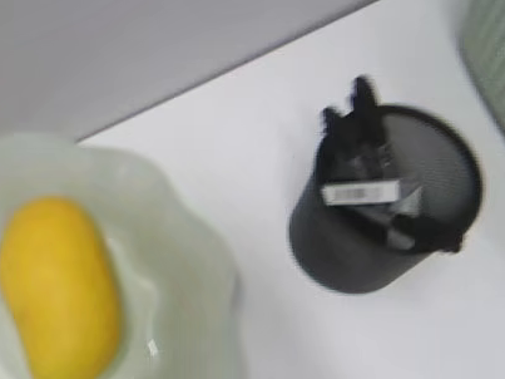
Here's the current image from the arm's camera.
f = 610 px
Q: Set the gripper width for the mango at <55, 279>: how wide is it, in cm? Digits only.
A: 6.2
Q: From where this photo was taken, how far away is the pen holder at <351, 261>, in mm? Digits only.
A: 333
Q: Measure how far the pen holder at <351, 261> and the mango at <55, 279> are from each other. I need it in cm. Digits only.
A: 16.1
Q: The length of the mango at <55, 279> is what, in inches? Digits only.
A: 4.3
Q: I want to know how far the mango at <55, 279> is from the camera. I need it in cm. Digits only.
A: 33.8
